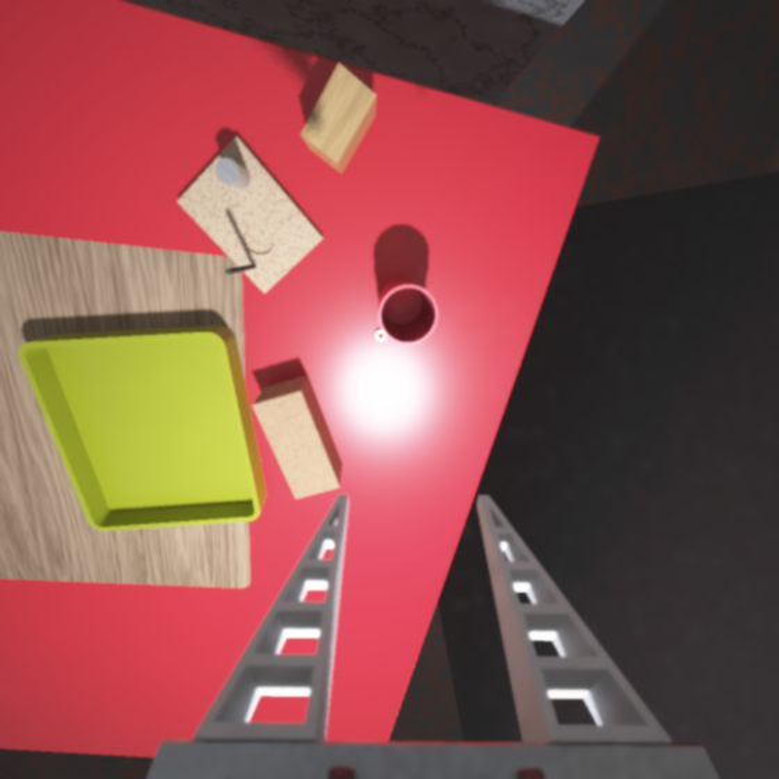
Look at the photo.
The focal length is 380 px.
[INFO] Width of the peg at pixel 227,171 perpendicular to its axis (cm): 1.7
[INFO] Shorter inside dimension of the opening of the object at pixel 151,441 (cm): 16.6
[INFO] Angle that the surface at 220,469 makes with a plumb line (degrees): 90
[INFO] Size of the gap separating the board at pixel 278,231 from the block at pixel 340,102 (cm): 3.8
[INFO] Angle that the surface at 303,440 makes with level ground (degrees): 0
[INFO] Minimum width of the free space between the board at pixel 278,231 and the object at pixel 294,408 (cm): 8.6
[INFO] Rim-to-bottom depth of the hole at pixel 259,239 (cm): 0.3
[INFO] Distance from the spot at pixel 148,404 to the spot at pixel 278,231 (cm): 21.4
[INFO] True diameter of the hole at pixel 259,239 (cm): 2.5
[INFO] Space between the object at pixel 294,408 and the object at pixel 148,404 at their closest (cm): 1.8
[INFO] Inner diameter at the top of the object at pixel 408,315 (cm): 4.3
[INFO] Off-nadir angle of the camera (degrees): 21
